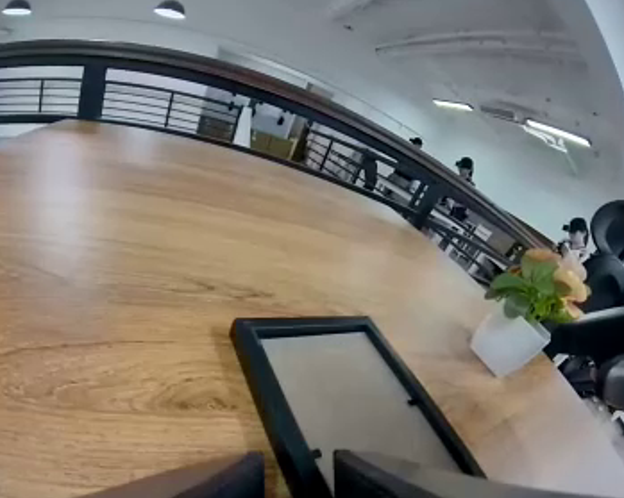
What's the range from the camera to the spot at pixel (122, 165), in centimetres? 34.1 centimetres
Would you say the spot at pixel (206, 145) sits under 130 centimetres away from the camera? yes
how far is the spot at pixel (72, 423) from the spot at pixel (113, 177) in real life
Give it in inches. 12.4 inches
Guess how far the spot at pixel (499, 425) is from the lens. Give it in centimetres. 17.2 centimetres
